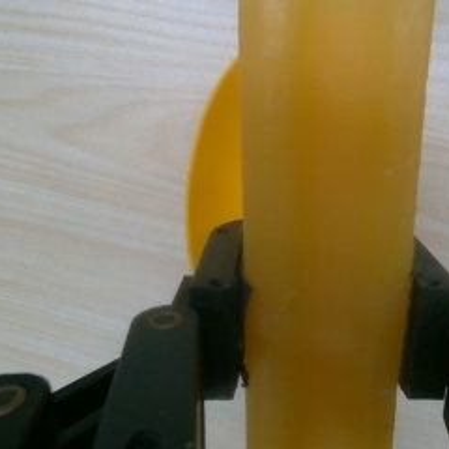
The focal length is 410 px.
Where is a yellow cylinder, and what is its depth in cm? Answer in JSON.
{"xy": [333, 53], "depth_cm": 6.3}
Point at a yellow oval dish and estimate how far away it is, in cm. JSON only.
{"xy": [214, 208], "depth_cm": 16.7}
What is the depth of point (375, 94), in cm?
6.5
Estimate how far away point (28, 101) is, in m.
0.219
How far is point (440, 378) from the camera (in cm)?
7.8
